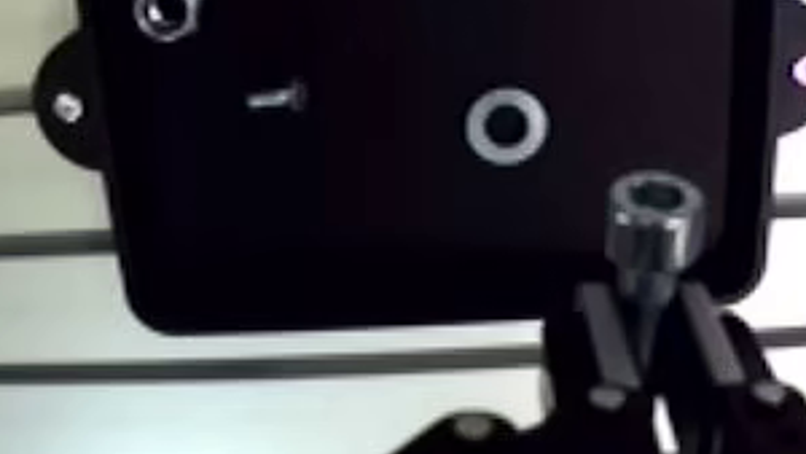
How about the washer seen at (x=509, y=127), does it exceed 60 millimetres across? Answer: no
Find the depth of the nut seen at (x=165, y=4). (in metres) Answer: 0.280 metres
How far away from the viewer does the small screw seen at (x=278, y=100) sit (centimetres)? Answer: 29.3 centimetres
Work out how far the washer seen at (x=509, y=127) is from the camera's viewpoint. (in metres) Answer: 0.304 metres
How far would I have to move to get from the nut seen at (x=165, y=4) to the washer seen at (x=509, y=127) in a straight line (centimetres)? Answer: 10.7 centimetres
